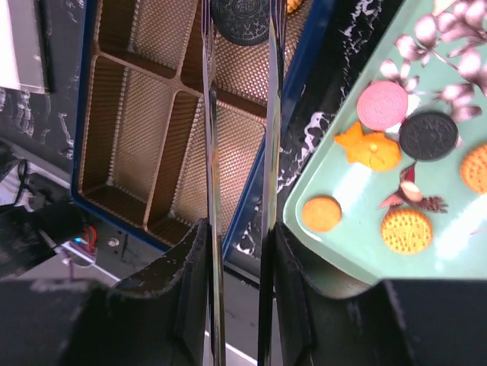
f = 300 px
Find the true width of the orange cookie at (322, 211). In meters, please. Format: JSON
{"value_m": 0.042}

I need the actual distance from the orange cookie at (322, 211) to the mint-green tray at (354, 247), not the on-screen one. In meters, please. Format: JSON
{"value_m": 0.057}

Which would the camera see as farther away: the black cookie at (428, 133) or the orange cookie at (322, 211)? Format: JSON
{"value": "orange cookie"}

